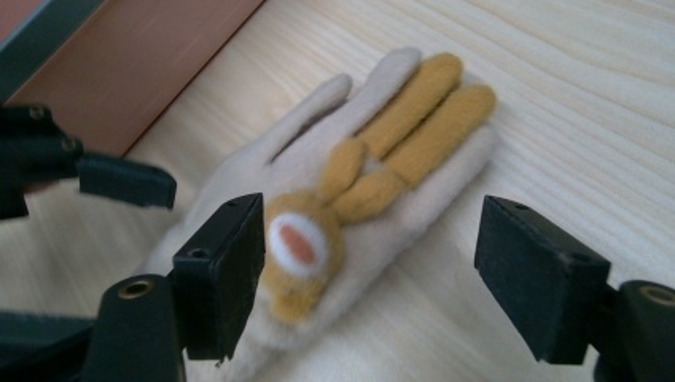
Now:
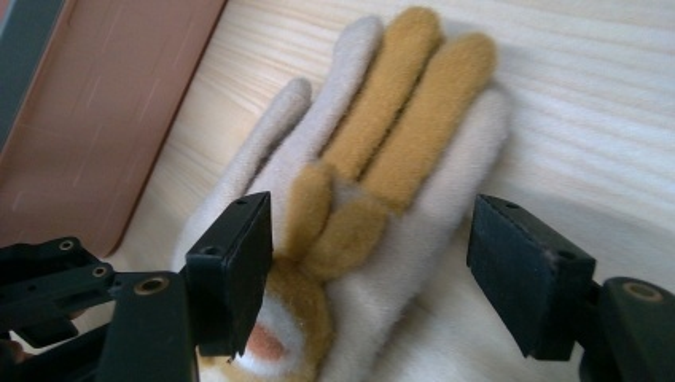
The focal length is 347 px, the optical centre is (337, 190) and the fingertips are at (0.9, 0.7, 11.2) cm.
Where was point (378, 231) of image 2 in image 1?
[393, 196]
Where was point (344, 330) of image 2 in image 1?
[350, 262]
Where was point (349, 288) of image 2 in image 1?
[360, 233]
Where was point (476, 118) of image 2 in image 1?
[474, 141]
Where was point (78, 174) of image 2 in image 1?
[104, 94]
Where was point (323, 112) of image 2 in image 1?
[366, 104]
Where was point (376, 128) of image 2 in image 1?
[404, 127]
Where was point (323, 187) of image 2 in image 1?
[358, 156]
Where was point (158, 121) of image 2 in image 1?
[187, 69]
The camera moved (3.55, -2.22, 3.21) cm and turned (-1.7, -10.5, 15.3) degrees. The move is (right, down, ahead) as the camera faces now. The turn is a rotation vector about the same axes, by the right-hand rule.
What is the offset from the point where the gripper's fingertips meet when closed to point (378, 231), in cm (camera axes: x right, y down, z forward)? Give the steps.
In image 1: (393, 196)
Lens distortion: small
Corrected for the turn = (393, 196) rotated by (1.7, 10.5, -15.3) degrees = (458, 161)
Parallax in x = 458 - 378 = 80 px
Pixels from centre = 458 - 337 = 121 px
Depth = (focal length * move right - pixels from centre * move ahead) / parallax = (347 * 3.55 - 121 * 3.21) / 80 = (1231.85 - 388.41) / 80 = 843.44 / 80 = 10.5 cm
Right of the camera = (x - centre x) * depth / focal length = (378 - 337) * 10.5 / 347 = 1.2 cm
Down from the camera = (y - centre y) * depth / focal length = (231 - 190) * 10.5 / 347 = 1.2 cm
From the fingertips = (right, down, depth) - fingertips = (1.2, 1.2, 10.5) - (0.9, 0.7, 11.2) = (0.3, 0.5, -0.7) cm
Between the fingers? yes
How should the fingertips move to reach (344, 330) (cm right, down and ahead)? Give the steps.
In image 1: (350, 262)
Lens distortion: small
Corrected for the turn = (350, 262) rotated by (1.7, 10.5, -15.3) degrees = (432, 239)
Parallax in y = 239 - 330 = -91 px
Pixels from centre = 239 - 190 = 49 px
Depth = (focal length * move down - pixels from centre * move ahead) / parallax = (347 * (-2.22) - 49 * 3.21) / (-91) = (-770.34 - 157.29) / (-91) = -927.63 / (-91) = 10.2 cm
Right of the camera = (x - centre x) * depth / focal length = (344 - 337) * 10.2 / 347 = 0.2 cm
Down from the camera = (y - centre y) * depth / focal length = (330 - 190) * 10.2 / 347 = 4.1 cm
From the fingertips = (right, down, depth) - fingertips = (0.2, 4.1, 10.2) - (0.9, 0.7, 11.2) = (-0.7, 3.4, -1.0) cm
Between the fingers? no
